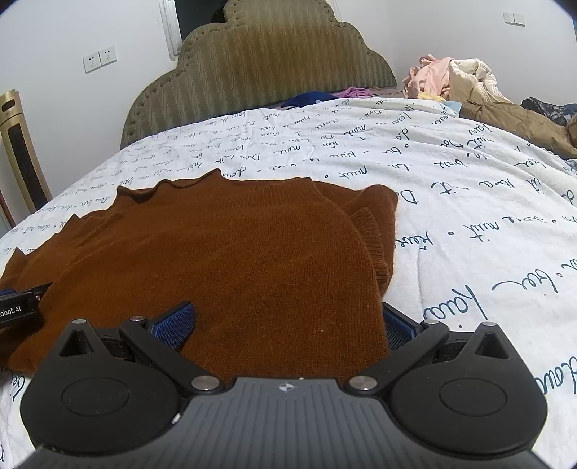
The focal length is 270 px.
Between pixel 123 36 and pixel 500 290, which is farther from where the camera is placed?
pixel 123 36

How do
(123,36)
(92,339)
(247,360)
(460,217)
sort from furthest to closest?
1. (123,36)
2. (460,217)
3. (247,360)
4. (92,339)

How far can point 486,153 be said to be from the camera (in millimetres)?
258

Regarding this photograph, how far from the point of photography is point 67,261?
8.54 inches

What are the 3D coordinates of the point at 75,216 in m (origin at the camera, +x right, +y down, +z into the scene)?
(-0.302, -0.035, 0.298)

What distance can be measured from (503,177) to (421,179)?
0.10 metres

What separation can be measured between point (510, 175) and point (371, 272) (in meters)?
0.23

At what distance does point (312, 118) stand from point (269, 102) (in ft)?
3.38

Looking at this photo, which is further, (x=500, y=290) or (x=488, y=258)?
(x=488, y=258)

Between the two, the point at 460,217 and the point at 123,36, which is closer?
the point at 460,217

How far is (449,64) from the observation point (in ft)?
2.06

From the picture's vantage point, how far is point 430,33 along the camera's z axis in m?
1.40

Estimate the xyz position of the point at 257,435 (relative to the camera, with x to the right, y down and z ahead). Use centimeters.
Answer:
(-0.5, 3.7, 4.1)

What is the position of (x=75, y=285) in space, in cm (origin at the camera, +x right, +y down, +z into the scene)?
(-18.8, 4.0, 18.5)

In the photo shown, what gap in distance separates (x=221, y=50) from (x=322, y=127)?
109.2cm

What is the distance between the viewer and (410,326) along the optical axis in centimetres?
9.0

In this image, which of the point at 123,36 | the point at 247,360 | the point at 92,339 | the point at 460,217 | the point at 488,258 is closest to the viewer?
the point at 92,339

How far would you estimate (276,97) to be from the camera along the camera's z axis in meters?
1.42

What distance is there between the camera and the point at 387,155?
1.026 feet

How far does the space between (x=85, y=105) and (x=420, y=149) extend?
4.578 ft

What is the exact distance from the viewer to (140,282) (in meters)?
0.18

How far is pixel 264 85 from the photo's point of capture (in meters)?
1.35

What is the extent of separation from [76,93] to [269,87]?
1.07 meters
